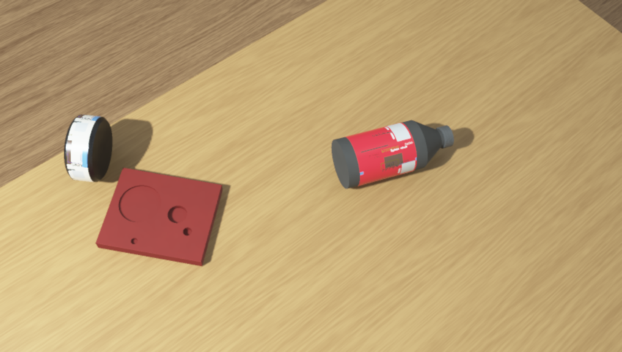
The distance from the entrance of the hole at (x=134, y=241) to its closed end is 4 mm.
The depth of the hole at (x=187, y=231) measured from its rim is 8 mm.
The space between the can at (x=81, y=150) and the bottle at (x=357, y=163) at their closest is 293 mm.
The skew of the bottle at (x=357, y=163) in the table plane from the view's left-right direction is 19 degrees.
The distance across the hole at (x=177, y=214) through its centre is 25 mm.
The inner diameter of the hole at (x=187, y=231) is 11 mm.
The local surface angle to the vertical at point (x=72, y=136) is 77 degrees.
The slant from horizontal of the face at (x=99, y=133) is 88 degrees.
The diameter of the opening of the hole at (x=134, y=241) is 9 mm.
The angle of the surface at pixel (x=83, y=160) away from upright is 38 degrees.
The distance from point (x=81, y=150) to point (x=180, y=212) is 143 mm.
